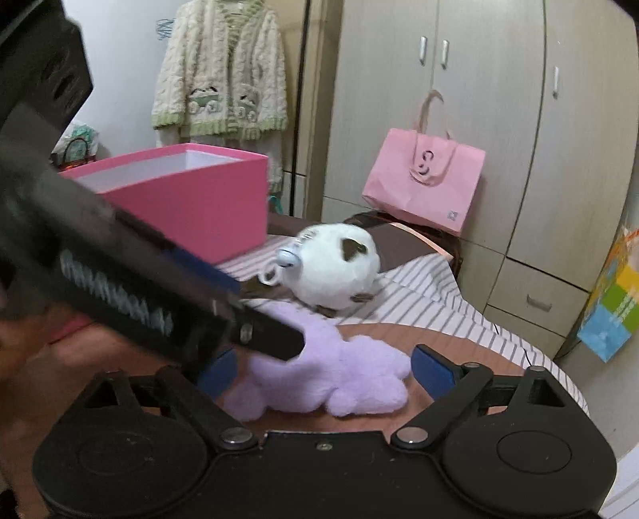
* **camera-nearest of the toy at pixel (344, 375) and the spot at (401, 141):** The toy at pixel (344, 375).
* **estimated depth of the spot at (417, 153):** 76.6 centimetres.
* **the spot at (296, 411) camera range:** 15.7 centimetres.
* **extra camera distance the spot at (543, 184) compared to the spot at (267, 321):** 53.1 centimetres.
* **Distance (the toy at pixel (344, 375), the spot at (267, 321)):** 6.6 centimetres.
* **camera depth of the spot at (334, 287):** 23.1 centimetres.
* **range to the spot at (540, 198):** 67.6 centimetres.
